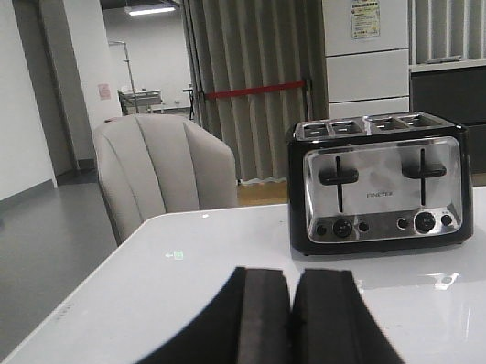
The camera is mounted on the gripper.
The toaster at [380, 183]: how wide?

Something like 24.7 cm.

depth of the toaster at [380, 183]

The depth is 61.8 cm.

